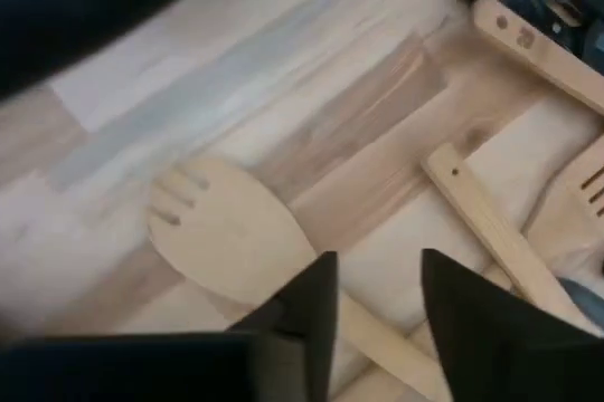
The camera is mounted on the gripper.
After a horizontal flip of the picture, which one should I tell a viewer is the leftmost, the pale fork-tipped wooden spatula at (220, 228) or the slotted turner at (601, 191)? the slotted turner
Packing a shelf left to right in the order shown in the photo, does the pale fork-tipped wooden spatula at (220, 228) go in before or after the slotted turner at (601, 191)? before
